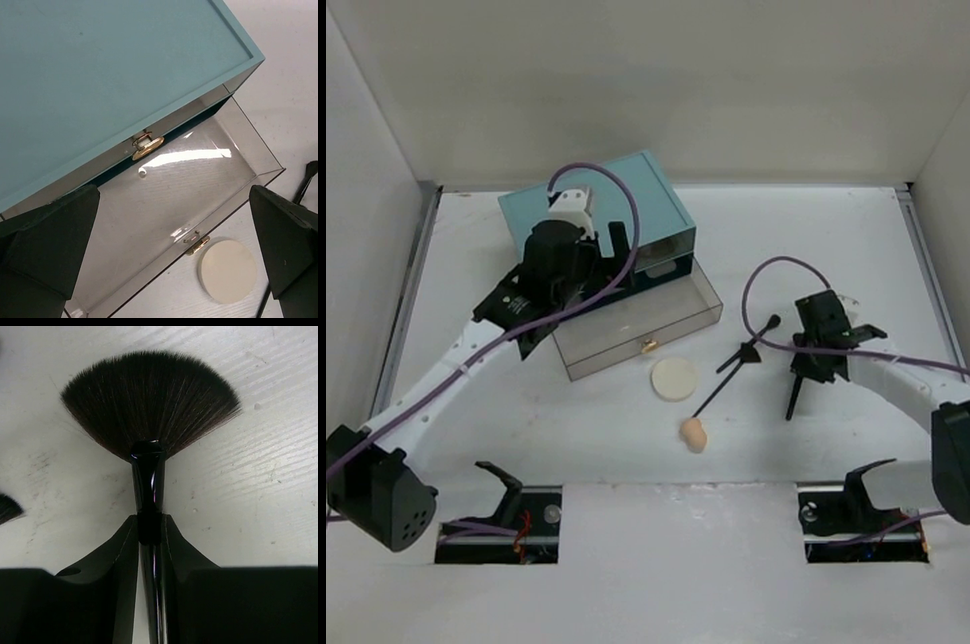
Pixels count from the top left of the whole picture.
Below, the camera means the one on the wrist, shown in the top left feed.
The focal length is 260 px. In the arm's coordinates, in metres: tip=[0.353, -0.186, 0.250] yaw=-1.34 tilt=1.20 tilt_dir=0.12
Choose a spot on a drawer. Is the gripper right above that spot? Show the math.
Drawer: at (259, 159)
Going straight down, the gripper lands at: (142, 221)
Offset right in the image ≈ 0.193 m
Offset up in the image ≈ 0.106 m
Image right, in the arm's axes = (cos(yaw), sin(yaw)) = (cos(-1.34), sin(-1.34)) = (0.229, -0.973)
Image up, in the arm's axes = (-sin(yaw), cos(yaw)) = (0.973, 0.229)
Move = offset right · image right + offset up · image up = 0.193 · (0.229, -0.973) + 0.106 · (0.973, 0.229) = (0.147, -0.164) m
Target = tip + move = (0.353, -0.186) + (0.147, -0.164) = (0.500, -0.350) m
Length of the move = √(0.147² + (-0.164)²) = 0.220 m
Lined up (within 0.02 m)? 0.220 ≥ 0.02, so no
